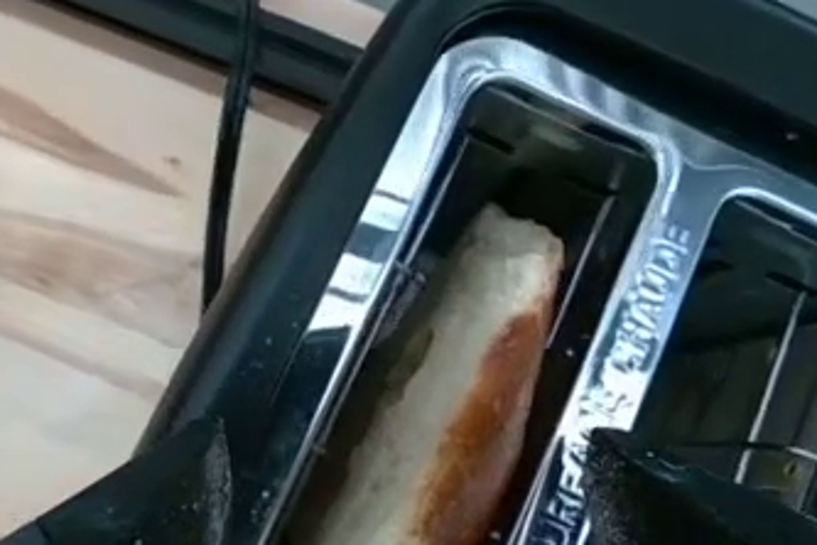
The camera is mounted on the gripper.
How far into the scene is the round bread, counting from the camera? (in cm) A rough figure will do. Just the number.
12
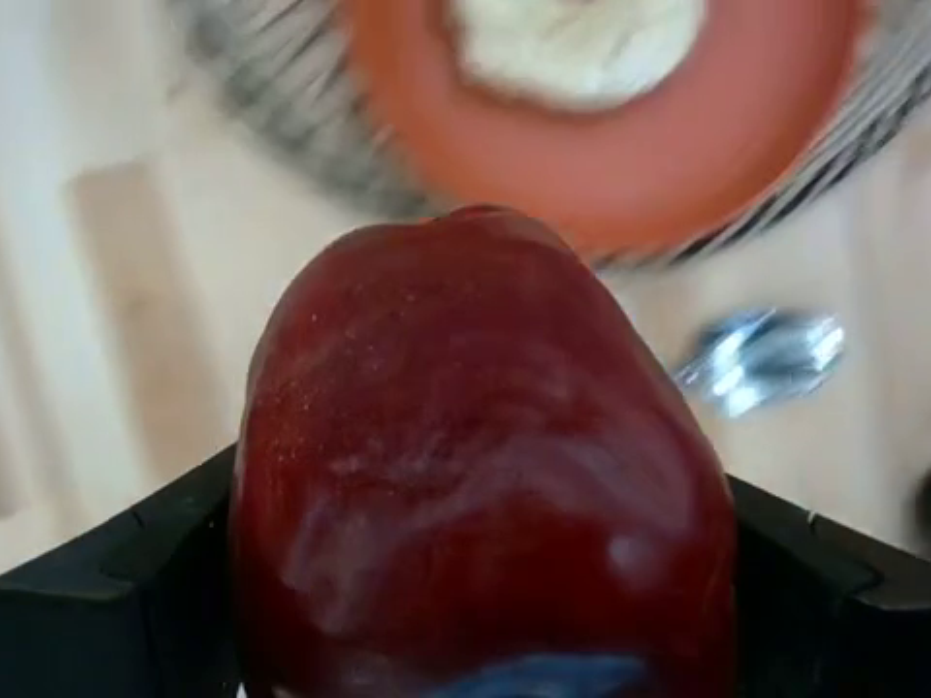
How far into the scene is the red apple, counting from the camera? (in cm) A rough figure will do. Just the number.
6
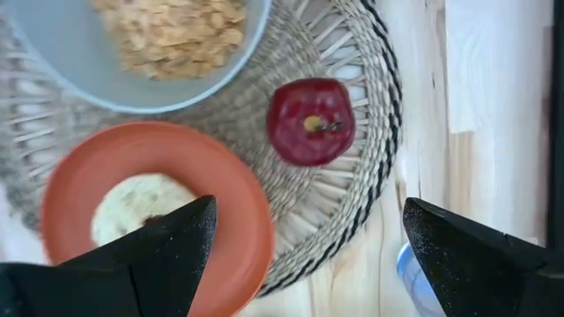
How far into the scene is the red apple @ 310,122, counting from the camera? (in cm) A rough figure will do. Just the number.
18
